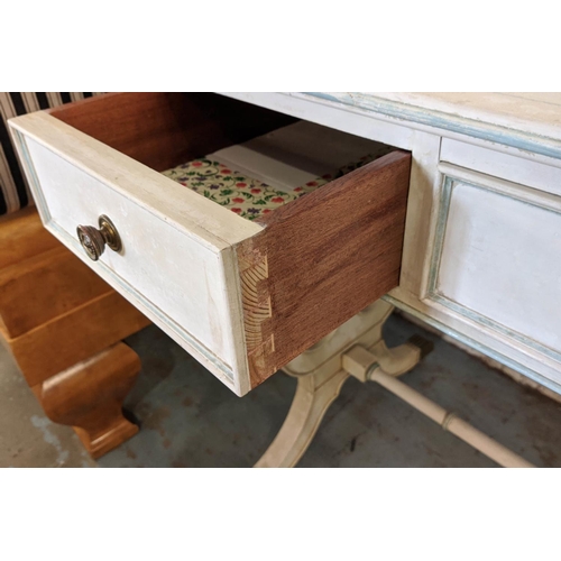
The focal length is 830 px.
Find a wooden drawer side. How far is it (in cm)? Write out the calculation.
Location: (322, 261)
Edges: (248, 360), (410, 156)
Size in pixels = sqrt((410 - 248)^2 + (360 - 156)^2) = 260 px
Physical size: about 23.6 cm
Distance from the camera = focal length * physical size / size in pixels = 830 * 23.6 / 260 = 75.3 cm
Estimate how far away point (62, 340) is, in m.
1.11
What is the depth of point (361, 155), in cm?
105.2
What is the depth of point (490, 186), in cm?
73.1
